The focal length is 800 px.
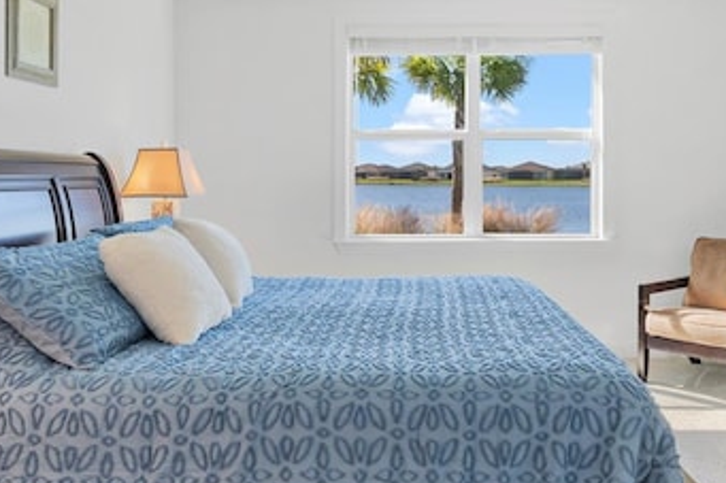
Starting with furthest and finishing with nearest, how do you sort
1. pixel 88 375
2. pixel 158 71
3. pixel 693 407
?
1. pixel 158 71
2. pixel 693 407
3. pixel 88 375

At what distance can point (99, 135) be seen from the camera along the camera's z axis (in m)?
3.98

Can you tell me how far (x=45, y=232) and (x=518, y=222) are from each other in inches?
125

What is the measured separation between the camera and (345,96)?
16.9 feet

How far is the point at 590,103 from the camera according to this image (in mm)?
5133

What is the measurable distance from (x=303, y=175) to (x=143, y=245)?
282 cm

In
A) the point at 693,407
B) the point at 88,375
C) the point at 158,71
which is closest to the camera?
the point at 88,375

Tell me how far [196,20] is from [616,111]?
2768 mm

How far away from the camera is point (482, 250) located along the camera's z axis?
5173mm

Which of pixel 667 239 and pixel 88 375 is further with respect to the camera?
pixel 667 239

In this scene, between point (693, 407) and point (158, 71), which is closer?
point (693, 407)

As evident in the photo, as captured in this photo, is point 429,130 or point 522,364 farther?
point 429,130

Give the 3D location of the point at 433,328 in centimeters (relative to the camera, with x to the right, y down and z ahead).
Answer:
(21, 26, 243)

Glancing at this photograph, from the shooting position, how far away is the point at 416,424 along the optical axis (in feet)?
5.97

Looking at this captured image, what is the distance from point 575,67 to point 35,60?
3.30 m

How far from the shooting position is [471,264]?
17.0 ft

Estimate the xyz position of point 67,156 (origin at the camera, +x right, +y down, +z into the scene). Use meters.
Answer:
(-1.21, -0.36, 3.36)

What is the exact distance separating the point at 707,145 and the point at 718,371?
1430mm

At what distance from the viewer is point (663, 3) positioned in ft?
16.2

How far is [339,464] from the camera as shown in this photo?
182 cm

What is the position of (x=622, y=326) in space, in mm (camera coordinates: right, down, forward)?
(1676, 544, 5117)

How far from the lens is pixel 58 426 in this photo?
1.85 meters

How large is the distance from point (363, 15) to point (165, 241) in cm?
297
